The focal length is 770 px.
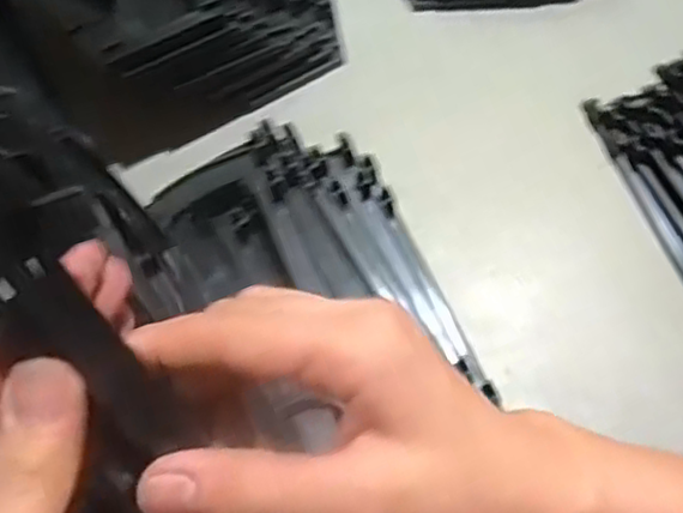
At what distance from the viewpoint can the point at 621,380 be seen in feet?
1.735

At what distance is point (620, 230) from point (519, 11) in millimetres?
229

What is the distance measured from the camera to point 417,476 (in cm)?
23.6

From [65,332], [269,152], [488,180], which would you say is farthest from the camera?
[488,180]

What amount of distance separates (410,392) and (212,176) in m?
0.328

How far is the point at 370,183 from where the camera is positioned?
0.582 m

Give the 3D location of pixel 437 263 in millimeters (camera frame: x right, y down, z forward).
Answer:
(72, 5, 567)

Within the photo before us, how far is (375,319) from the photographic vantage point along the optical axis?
0.244 m

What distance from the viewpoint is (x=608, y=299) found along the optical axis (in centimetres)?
55.5

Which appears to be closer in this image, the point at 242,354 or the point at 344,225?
the point at 242,354

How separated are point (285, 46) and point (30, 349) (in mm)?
427

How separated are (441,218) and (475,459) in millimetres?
358

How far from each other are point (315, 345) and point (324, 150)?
14.25 inches

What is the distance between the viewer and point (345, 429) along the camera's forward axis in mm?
245

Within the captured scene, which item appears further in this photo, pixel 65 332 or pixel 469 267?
pixel 469 267

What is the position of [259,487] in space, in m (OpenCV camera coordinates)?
(-0.023, 0.065, 0.234)

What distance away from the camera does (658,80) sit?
22.46 inches

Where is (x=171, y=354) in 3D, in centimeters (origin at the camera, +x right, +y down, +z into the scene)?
(-5.2, 3.0, 25.3)

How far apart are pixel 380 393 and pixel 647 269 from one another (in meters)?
0.388

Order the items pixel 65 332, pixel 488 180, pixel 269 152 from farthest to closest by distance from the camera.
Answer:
pixel 488 180 → pixel 269 152 → pixel 65 332

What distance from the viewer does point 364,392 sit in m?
0.238

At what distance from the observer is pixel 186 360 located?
0.253 meters

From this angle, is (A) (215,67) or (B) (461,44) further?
(B) (461,44)
